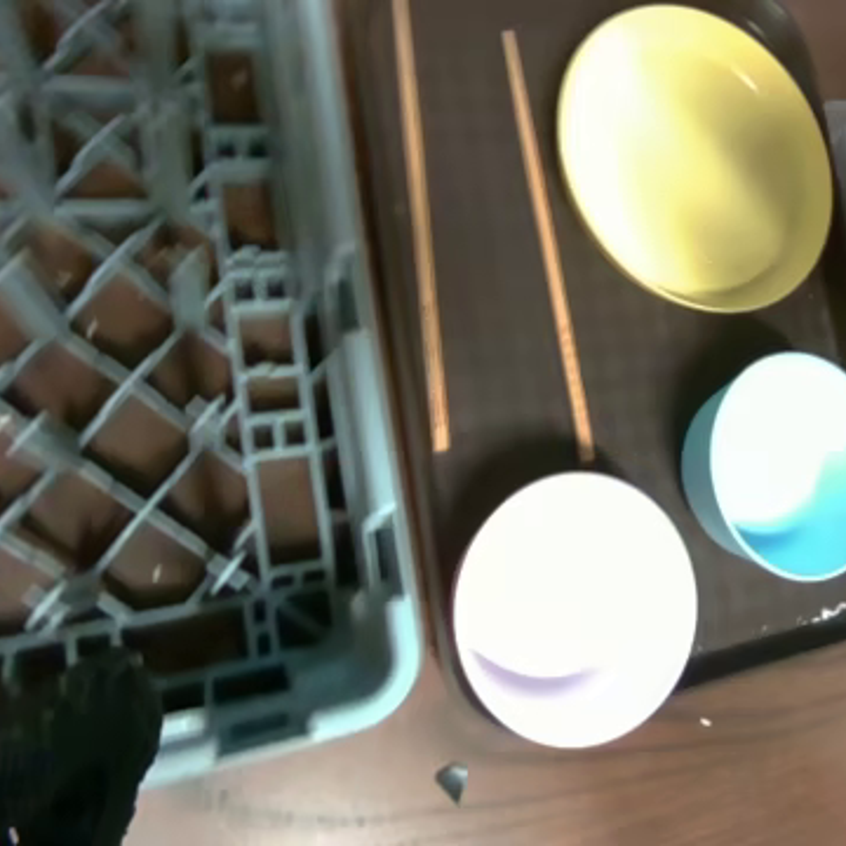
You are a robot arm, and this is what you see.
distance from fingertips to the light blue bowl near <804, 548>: 367 mm
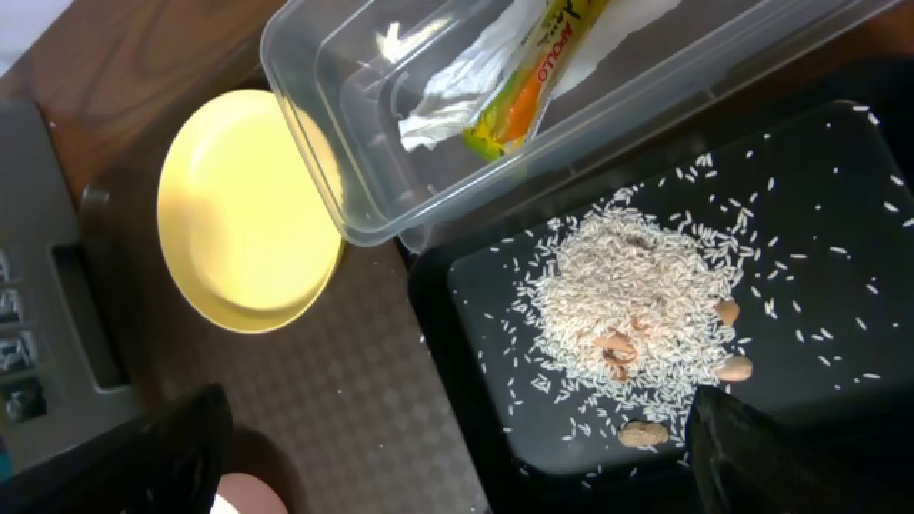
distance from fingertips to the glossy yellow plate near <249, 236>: 327 mm
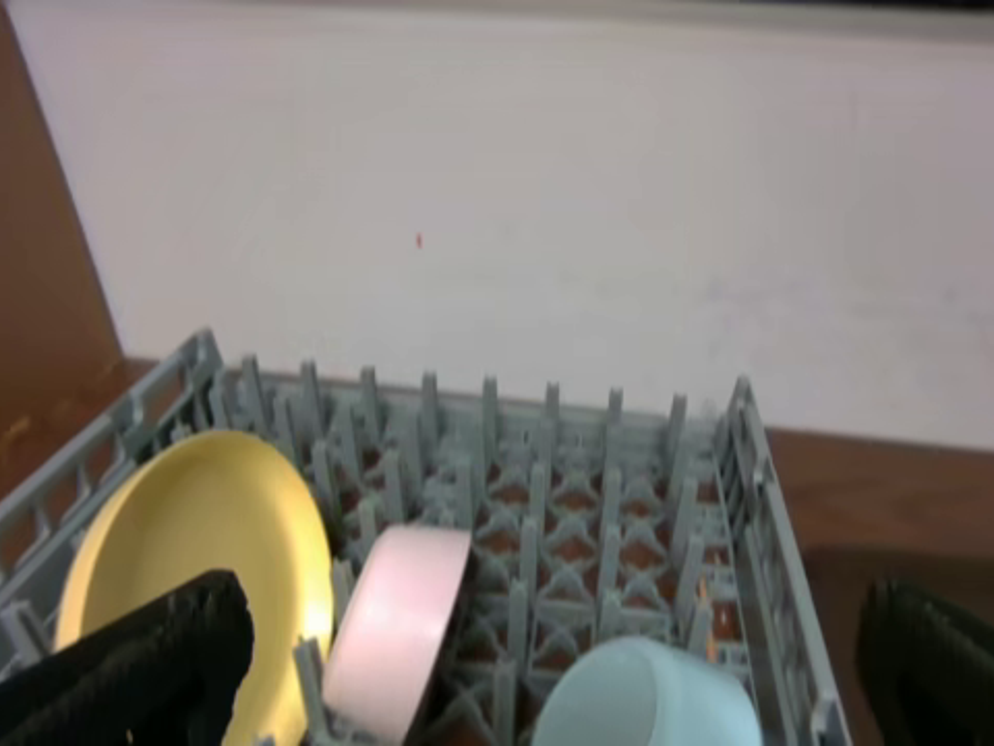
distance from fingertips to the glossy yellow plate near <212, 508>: 322 mm
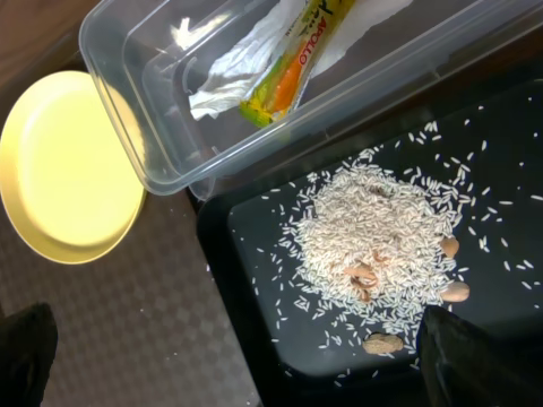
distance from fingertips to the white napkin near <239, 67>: 235 mm
